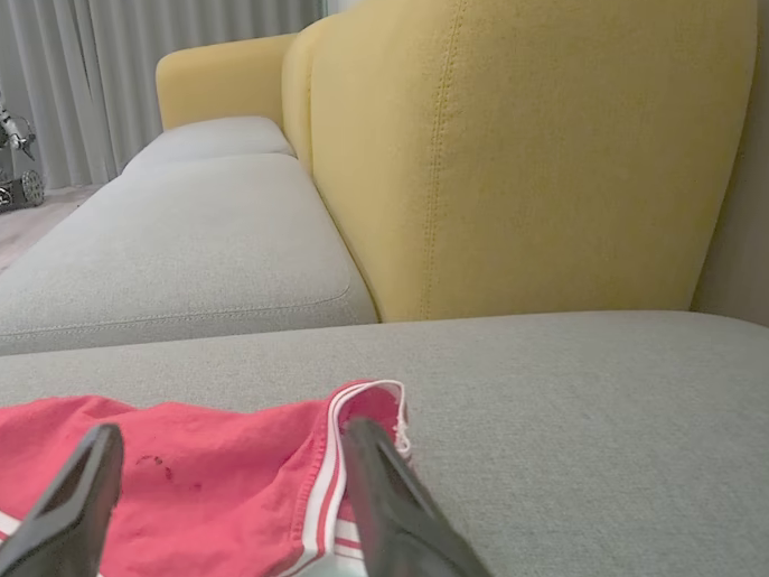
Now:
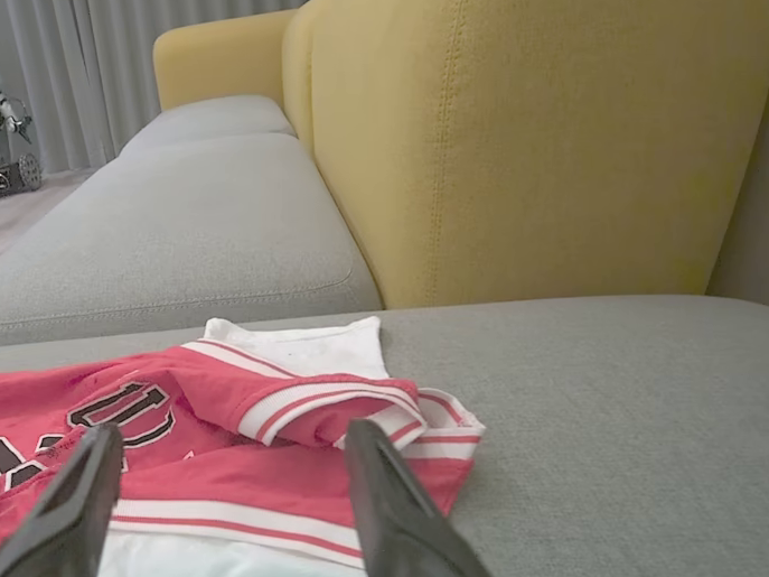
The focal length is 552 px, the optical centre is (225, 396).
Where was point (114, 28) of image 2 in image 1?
[118, 49]
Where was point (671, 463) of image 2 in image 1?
[646, 464]
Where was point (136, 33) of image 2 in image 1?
[139, 54]
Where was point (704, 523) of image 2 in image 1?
[676, 518]
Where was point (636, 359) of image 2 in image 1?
[617, 369]
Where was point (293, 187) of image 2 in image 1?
[293, 206]
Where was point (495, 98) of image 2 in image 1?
[485, 124]
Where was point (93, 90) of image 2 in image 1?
[96, 109]
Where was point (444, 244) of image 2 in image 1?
[438, 261]
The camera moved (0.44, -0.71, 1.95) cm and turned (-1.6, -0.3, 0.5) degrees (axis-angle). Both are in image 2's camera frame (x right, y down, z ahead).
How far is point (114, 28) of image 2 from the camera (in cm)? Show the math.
In image 1: (118, 49)
Lens distortion: small
Without the rotation = (118, 49) rotated by (1.6, 0.3, -0.5) degrees = (116, 28)
Shift in x = 116 - 114 = 2 px, too small to triangulate
Depth by eye: about 321.2 cm
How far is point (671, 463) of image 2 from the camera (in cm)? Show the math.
In image 1: (646, 464)
Lens distortion: too large to triangulate
Depth by eye: about 26.3 cm
